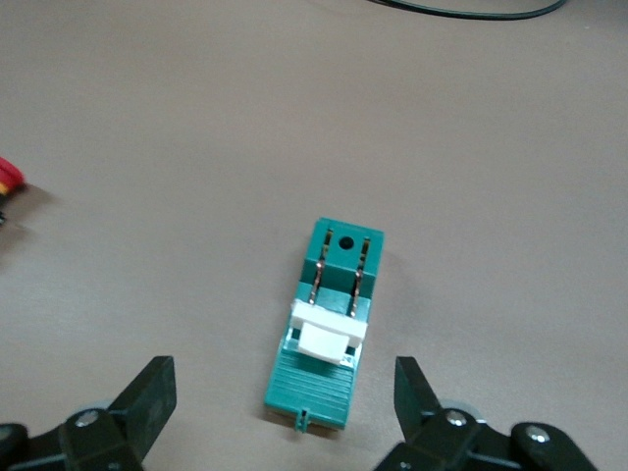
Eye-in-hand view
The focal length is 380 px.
What depth does the camera see the spot at pixel (128, 37) at (m)? Format: JSON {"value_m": 0.378}
What is the true 3D distance from the switch @ (335, 315) to the spot at pixel (153, 452) (m)? Format: JSON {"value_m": 0.120}
depth of the switch @ (335, 315)
(Unit: m) Format: JSON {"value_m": 0.188}
Give the range difference of the spot at pixel (56, 81) relative to the spot at pixel (450, 293). (Unit: m) Format: JSON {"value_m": 0.093}
